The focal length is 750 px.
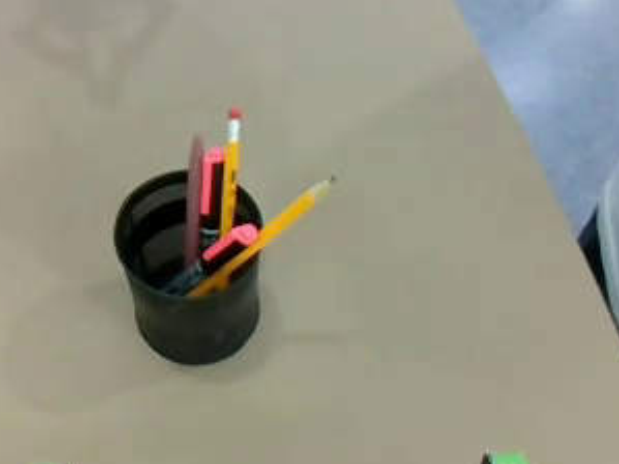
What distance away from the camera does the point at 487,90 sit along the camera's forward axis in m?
0.616

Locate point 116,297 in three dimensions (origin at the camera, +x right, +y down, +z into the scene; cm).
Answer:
(-12.9, 4.3, 49.2)

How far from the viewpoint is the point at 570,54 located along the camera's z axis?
6.643 feet

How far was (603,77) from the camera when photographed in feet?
6.530

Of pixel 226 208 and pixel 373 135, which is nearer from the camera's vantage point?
pixel 226 208

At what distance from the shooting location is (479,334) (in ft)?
1.636

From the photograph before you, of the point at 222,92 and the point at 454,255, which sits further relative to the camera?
the point at 222,92

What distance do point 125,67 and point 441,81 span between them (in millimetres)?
263

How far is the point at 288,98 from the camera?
59.4 centimetres

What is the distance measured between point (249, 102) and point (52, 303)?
0.221 metres

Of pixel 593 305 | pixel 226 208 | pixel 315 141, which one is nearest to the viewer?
pixel 226 208

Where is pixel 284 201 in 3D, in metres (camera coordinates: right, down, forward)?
(-0.018, -0.022, 0.542)

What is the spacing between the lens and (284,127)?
1.894 ft

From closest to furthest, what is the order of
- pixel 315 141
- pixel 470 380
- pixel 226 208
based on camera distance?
pixel 226 208 → pixel 470 380 → pixel 315 141

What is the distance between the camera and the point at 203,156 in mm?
420

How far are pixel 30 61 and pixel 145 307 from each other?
0.960 feet

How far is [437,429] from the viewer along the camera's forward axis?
461 mm

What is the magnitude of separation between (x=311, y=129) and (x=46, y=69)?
22.8 centimetres

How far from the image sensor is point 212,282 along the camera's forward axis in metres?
0.398

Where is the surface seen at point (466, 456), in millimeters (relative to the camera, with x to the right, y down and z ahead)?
(100, 140, 454)

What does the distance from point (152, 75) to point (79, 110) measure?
67 mm

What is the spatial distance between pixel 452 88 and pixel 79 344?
0.360m
